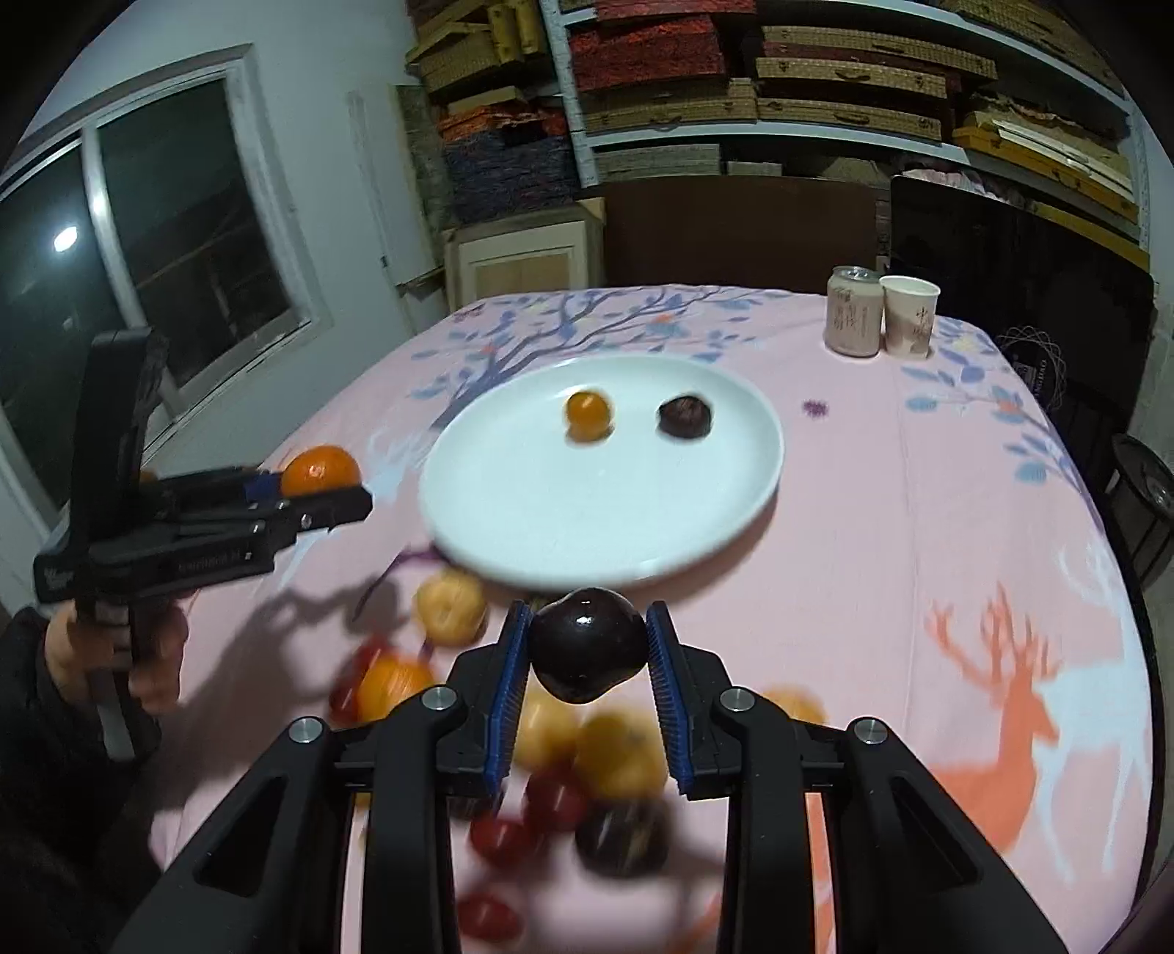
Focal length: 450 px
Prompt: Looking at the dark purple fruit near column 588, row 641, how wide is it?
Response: Roughly 3.1 centimetres.

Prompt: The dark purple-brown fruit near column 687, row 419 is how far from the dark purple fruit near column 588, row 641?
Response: Roughly 25.2 centimetres.

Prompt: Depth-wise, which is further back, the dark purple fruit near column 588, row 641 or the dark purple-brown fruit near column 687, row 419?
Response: The dark purple-brown fruit.

